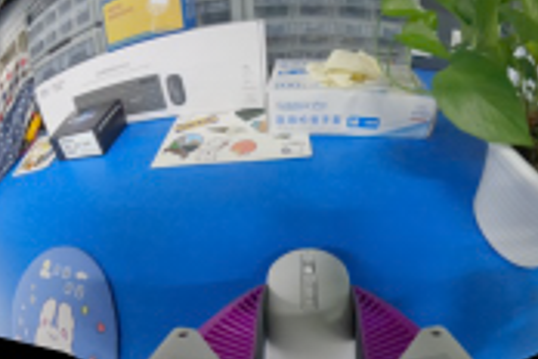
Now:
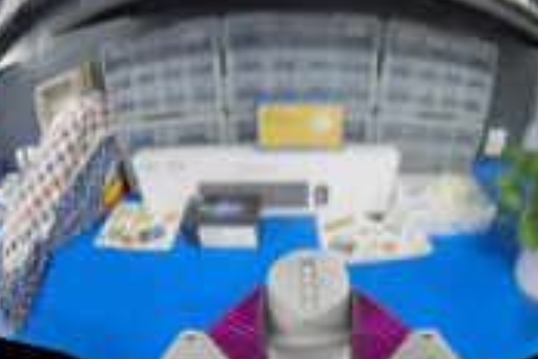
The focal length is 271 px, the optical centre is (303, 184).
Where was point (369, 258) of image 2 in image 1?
[211, 160]
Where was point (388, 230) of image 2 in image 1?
[255, 128]
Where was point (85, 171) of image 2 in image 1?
[12, 113]
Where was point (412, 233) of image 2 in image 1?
[287, 131]
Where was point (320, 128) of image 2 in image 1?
[157, 9]
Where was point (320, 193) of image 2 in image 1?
[173, 87]
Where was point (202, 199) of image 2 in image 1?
[76, 114]
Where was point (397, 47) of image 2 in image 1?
out of view
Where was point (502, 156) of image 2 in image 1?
hidden
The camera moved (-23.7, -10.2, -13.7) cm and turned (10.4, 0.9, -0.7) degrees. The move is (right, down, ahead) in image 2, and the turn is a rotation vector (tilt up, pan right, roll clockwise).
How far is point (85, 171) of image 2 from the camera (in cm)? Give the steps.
Same point in image 1: (12, 113)
Lens distortion: too large to triangulate
Depth by eye ~ 45.9 cm
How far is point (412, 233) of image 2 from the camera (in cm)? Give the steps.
Same point in image 1: (287, 131)
Lens distortion: too large to triangulate
Depth by eye ~ 49.2 cm
